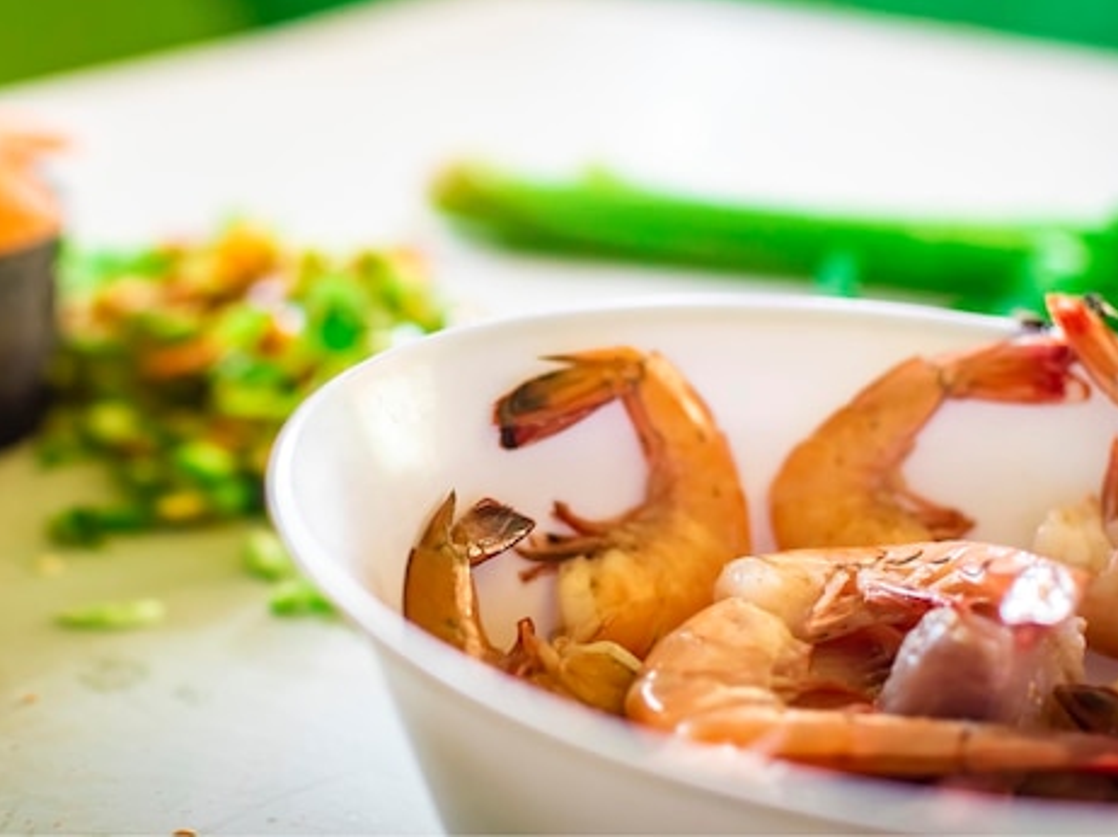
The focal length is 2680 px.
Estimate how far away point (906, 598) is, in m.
0.38
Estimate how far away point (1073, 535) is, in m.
0.42
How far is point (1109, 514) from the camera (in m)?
0.43
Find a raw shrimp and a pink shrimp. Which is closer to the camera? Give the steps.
Raw shrimp: pixel (845, 601), depth ≈ 39.1 cm
Pink shrimp: pixel (886, 436), depth ≈ 43.6 cm
Compare the depths: 39.1 < 43.6
Closer to the camera: raw shrimp
